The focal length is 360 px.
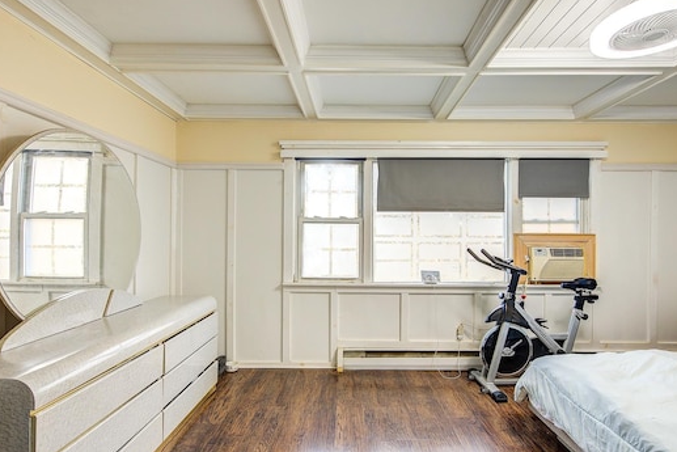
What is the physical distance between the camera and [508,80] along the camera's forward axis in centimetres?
291

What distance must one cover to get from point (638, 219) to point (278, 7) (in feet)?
12.7

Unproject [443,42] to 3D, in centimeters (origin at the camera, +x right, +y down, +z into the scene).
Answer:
(71, -122, 242)

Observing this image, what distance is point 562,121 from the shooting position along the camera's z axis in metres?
3.55

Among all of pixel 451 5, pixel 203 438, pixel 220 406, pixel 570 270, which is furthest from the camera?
pixel 570 270

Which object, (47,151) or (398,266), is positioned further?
(398,266)

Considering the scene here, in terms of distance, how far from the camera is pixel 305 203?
378 centimetres

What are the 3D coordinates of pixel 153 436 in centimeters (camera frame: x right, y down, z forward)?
(-110, 127, 217)

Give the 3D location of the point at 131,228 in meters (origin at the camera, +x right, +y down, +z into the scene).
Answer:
(-1.54, 0.03, 2.79)

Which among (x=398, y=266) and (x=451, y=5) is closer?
(x=451, y=5)

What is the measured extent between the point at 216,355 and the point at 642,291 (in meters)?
4.27

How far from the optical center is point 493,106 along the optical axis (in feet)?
11.5

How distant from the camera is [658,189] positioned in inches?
138

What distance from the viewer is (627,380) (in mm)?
1931

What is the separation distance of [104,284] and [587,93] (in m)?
4.15

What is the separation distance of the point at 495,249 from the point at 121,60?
3.54m

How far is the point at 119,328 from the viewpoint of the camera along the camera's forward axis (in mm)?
2125

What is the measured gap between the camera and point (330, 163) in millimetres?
3768

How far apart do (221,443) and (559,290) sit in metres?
3.30

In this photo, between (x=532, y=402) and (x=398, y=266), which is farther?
(x=398, y=266)

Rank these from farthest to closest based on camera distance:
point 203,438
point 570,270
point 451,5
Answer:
1. point 570,270
2. point 203,438
3. point 451,5

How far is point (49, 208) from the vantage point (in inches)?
82.1

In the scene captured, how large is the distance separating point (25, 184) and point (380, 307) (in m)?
2.82
